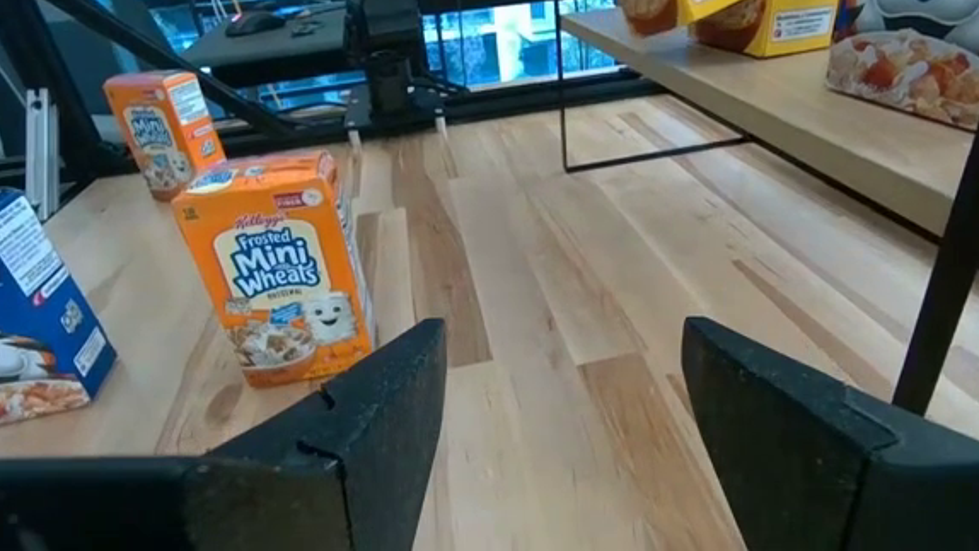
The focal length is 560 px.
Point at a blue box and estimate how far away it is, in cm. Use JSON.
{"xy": [12, 321], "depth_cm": 28.2}
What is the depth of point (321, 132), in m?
0.689
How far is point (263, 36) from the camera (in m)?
1.096
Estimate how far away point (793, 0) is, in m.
0.274
